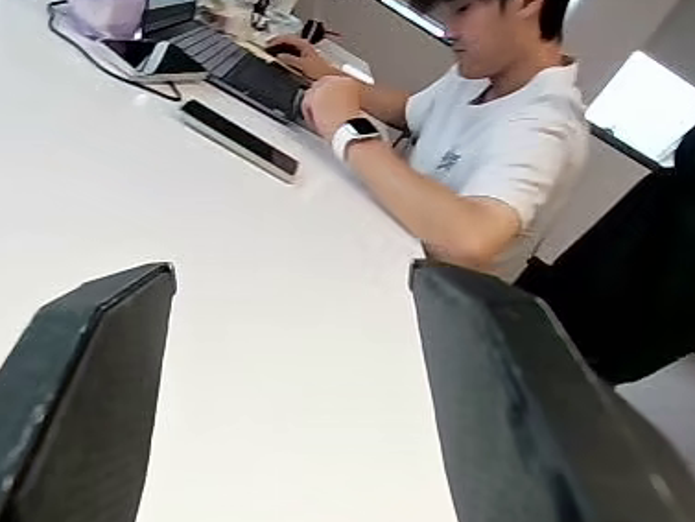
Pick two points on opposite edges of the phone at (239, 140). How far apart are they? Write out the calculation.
Real size ≈ 14.7 cm
Edge pixels: (181, 107), (296, 174)
Size in pixels = sqrt((296 - 181)^2 + (174 - 107)^2) = 133 px
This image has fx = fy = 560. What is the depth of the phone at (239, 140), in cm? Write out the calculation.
Depth = focal length * real size / size in pixels = 560 * 14.7 / 133 = 61.9 cm
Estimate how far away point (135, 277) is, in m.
0.09
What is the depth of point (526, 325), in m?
0.07
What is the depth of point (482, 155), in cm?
81.0
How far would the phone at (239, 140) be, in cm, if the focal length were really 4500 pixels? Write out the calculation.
Depth = focal length * real size / size in pixels = 4500 * 14.7 / 133 = 497.4 cm
